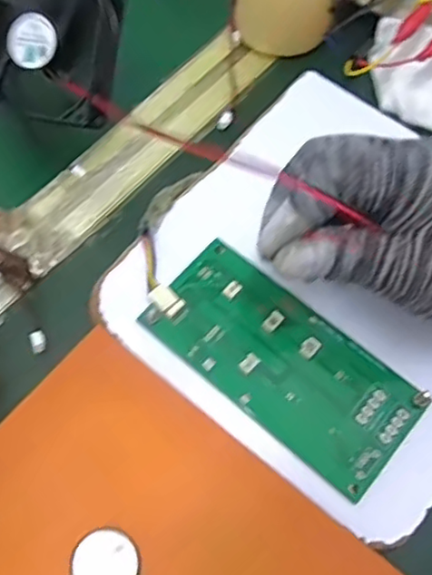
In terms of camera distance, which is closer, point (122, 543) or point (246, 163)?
point (122, 543)

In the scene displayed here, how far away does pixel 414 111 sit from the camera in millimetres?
401

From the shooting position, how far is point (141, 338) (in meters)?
0.31

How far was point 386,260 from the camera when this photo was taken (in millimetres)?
277

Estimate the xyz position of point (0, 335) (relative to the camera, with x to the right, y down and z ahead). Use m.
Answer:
(-0.118, 0.026, 0.330)

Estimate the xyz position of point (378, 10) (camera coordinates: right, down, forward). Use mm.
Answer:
(104, -181, 426)

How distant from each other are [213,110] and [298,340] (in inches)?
6.64

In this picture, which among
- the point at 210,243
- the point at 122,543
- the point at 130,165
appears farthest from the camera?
the point at 130,165

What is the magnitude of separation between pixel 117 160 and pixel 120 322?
120 mm

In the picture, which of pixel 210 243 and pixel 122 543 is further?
pixel 210 243

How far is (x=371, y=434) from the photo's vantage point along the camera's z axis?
0.30 metres

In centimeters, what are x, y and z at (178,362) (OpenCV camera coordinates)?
(-1.9, 3.8, 31.1)

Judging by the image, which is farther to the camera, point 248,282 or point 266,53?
point 266,53

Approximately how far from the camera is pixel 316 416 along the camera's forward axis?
305mm

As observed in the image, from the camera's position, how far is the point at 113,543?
0.27 m

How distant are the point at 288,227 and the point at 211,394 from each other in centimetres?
9.0

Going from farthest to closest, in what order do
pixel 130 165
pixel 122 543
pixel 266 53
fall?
pixel 266 53 → pixel 130 165 → pixel 122 543

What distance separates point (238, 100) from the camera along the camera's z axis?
0.41 metres

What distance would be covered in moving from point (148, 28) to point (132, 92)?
5.0 centimetres

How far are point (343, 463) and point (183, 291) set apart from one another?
11.4 cm

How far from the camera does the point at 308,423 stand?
303mm

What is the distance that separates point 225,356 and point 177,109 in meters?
0.18

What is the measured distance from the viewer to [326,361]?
0.32 m
